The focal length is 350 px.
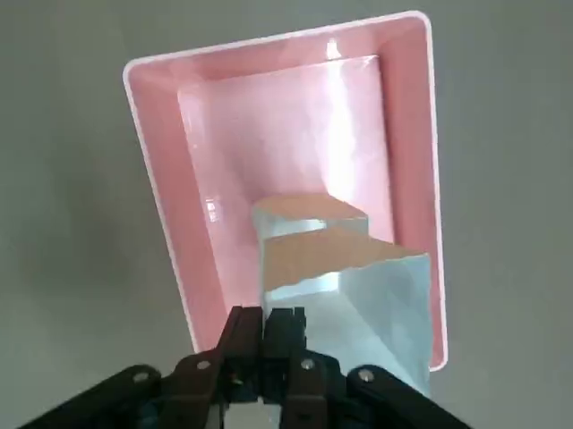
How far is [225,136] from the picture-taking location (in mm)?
376

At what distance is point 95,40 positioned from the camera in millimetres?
352

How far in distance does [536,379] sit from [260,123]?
48.9 centimetres

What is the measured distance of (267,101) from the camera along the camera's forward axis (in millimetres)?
367

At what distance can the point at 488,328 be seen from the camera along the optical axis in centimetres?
44.0

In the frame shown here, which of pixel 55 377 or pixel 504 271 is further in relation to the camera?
pixel 55 377

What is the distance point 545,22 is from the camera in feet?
1.148

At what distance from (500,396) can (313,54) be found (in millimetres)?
498

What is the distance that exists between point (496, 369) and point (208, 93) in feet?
1.640

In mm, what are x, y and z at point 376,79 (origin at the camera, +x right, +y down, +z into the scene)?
(92, -147, 362)

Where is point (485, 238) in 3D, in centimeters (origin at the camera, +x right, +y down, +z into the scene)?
(23.3, 2.4, 40.9)

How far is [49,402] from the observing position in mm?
465

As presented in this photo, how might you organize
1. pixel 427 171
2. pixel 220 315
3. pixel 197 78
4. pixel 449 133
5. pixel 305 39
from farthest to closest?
pixel 220 315 → pixel 449 133 → pixel 197 78 → pixel 427 171 → pixel 305 39

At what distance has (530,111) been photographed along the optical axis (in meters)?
0.372

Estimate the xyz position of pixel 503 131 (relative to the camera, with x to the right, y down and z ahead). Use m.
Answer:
(0.236, -0.095, 0.377)

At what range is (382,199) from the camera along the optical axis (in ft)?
1.298

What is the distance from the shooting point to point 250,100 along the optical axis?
367 mm

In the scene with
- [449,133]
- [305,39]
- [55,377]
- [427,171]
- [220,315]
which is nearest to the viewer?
[305,39]

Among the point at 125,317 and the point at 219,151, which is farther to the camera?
the point at 125,317

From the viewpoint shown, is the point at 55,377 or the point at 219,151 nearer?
the point at 219,151

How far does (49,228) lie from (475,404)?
593 mm

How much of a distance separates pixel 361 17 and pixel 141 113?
0.237 metres

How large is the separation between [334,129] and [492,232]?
0.226 meters
